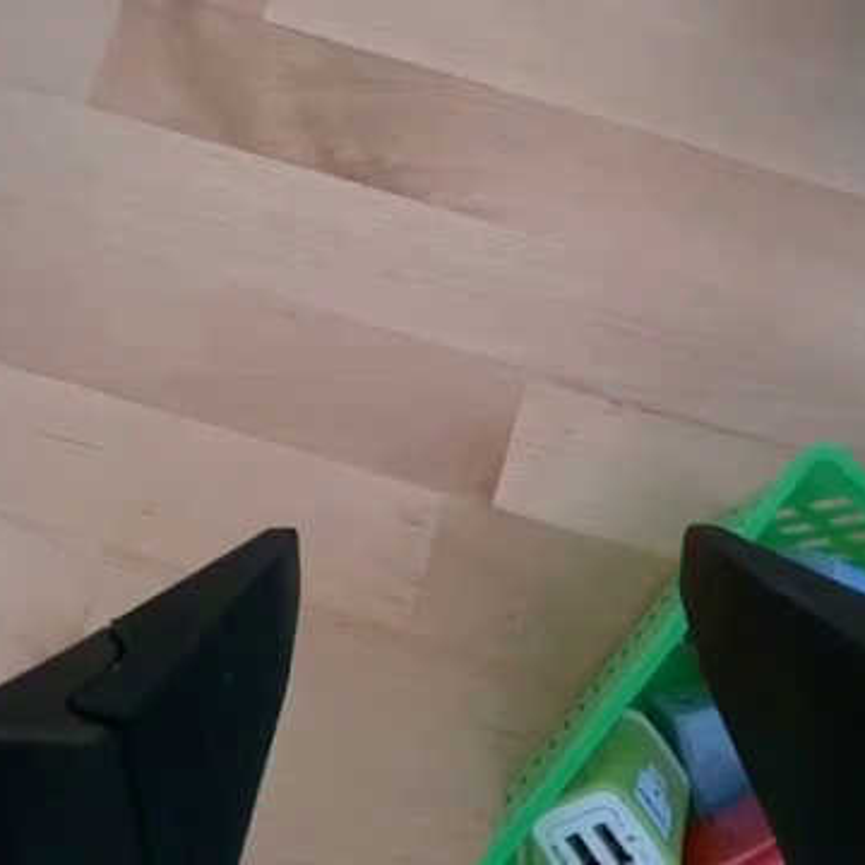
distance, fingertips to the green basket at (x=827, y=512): 6.1 inches.
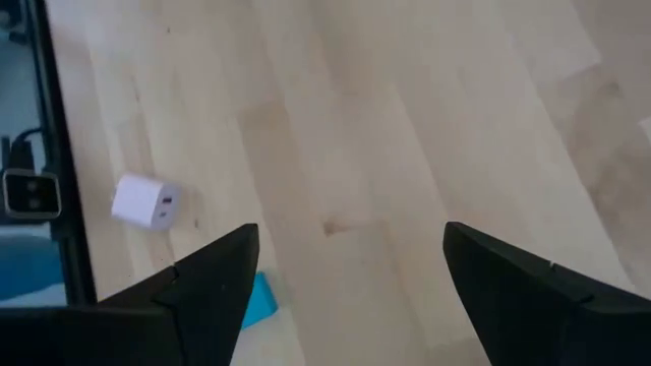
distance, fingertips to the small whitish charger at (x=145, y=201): 9.3 inches.
